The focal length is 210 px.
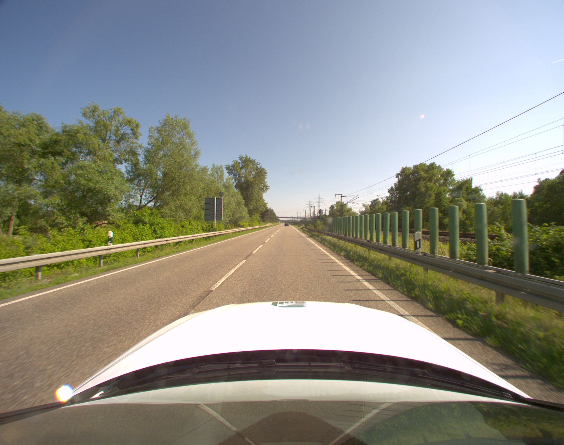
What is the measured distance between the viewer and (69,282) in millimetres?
5676

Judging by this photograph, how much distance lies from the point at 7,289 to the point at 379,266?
388 inches

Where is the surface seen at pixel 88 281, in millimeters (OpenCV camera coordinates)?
(-5372, 1614, 5747)

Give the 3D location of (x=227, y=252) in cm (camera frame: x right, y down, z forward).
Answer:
(-300, 161, 1088)

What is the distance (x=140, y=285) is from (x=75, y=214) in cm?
1382

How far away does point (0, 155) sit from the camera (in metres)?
15.3

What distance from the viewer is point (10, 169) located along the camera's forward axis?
49.4 feet

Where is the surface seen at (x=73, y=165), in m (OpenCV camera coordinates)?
(-17.11, -4.43, 16.98)

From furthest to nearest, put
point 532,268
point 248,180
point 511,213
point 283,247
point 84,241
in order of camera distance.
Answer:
point 248,180
point 283,247
point 84,241
point 532,268
point 511,213

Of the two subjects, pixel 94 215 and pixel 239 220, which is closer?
pixel 94 215

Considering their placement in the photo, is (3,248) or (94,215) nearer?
(3,248)

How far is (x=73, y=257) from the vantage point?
6738mm

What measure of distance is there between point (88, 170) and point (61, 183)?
177cm

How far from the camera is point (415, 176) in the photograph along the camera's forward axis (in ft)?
246

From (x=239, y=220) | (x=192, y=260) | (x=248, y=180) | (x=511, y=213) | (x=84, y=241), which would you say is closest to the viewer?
(x=511, y=213)

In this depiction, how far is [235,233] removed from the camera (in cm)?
2933

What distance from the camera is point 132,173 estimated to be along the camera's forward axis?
22.8 meters

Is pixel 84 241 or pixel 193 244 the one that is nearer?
pixel 84 241

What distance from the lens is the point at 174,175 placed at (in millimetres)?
17845

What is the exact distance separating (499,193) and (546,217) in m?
18.1

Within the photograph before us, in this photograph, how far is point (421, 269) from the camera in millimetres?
5800

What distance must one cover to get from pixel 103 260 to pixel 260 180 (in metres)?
53.7

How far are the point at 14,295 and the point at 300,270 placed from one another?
22.4 ft
